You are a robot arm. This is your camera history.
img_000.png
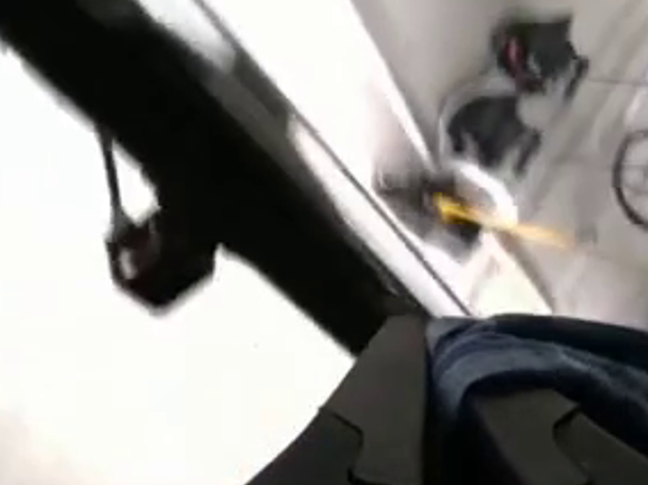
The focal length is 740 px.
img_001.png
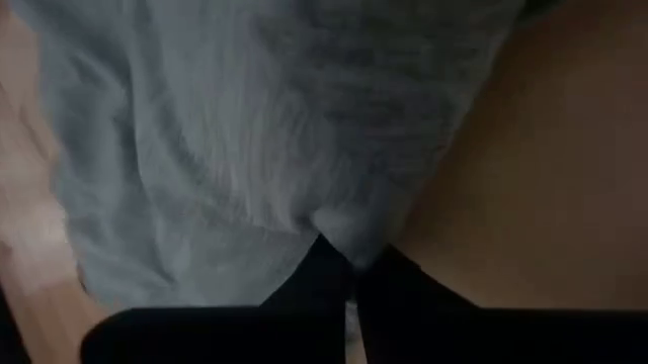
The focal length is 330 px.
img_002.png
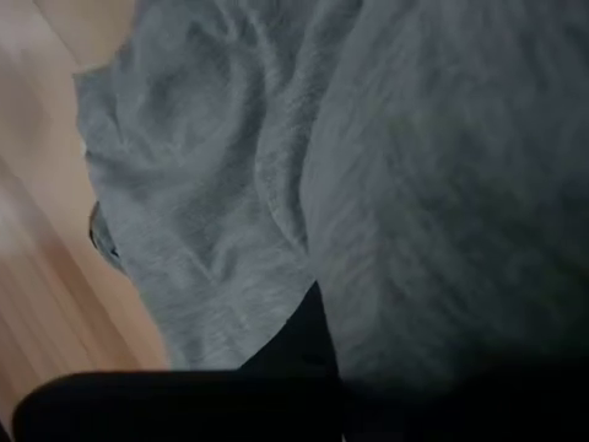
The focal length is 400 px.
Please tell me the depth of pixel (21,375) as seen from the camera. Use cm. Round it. 37
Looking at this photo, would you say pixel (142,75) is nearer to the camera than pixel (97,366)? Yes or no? yes
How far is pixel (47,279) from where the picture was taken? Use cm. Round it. 31
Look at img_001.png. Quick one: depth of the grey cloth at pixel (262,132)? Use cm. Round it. 14
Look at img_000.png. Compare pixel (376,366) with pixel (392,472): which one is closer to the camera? pixel (392,472)
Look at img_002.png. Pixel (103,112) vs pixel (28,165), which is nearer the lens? pixel (103,112)
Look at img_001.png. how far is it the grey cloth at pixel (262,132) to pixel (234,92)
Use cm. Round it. 2
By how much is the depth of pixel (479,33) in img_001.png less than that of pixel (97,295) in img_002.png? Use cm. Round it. 18
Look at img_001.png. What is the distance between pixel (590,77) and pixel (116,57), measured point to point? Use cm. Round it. 23
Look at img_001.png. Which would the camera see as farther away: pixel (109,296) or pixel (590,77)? pixel (109,296)
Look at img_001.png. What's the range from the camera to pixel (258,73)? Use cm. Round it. 13
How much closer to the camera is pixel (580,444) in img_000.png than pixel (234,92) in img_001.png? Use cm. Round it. 8
